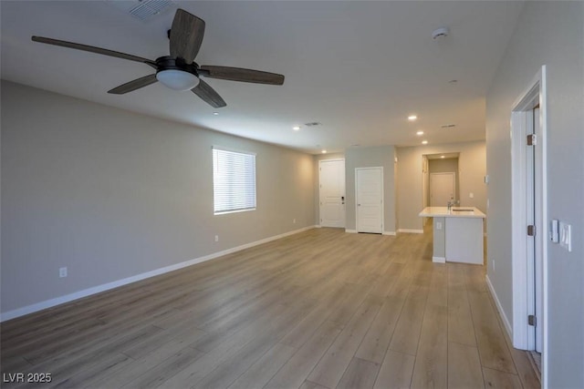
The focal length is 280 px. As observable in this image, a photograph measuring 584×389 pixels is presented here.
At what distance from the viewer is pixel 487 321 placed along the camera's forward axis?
2787mm

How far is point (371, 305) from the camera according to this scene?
10.5 ft

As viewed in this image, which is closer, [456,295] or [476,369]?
[476,369]

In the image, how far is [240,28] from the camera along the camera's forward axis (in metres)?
2.17

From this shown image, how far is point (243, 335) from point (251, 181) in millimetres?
4529

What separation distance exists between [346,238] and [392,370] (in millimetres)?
5529

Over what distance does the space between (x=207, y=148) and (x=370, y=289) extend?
13.1ft

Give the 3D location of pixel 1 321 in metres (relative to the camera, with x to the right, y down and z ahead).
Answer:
(-3.14, 1.37, 2.97)

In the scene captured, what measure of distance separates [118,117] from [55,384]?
3364 millimetres

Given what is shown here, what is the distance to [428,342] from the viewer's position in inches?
95.3

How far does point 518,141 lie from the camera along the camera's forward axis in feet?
7.48

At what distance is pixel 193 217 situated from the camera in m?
5.21

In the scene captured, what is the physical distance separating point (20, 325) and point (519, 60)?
17.2 ft

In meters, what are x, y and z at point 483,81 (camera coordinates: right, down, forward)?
(2.27, -1.34, 3.27)

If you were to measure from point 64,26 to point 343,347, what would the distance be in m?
3.43

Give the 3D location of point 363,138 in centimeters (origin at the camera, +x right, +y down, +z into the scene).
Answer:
(175, -138, 672)

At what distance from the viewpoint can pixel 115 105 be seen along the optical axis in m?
3.91

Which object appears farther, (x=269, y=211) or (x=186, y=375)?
(x=269, y=211)

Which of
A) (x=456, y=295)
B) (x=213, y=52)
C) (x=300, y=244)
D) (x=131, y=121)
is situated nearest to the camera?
(x=213, y=52)

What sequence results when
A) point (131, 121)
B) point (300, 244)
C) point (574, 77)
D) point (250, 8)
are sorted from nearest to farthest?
point (574, 77), point (250, 8), point (131, 121), point (300, 244)

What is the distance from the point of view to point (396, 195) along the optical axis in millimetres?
8070

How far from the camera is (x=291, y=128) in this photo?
219 inches
